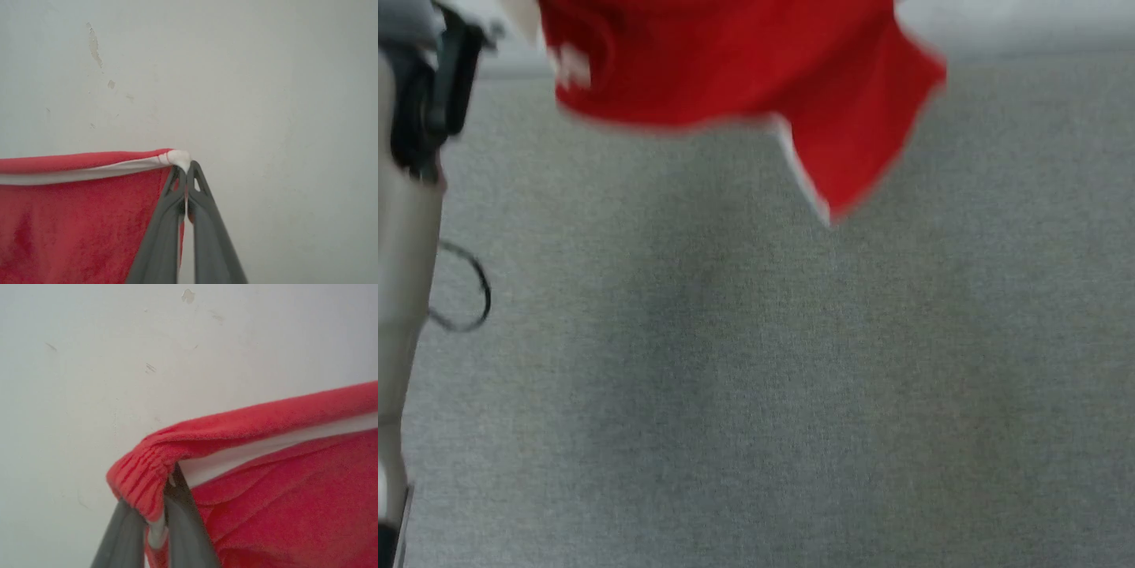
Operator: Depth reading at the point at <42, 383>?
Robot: 11.3 inches
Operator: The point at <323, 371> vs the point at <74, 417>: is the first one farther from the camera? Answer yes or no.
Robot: yes
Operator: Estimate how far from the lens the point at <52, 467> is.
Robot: 12.3 inches
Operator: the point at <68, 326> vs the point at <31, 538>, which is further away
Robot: the point at <31, 538>
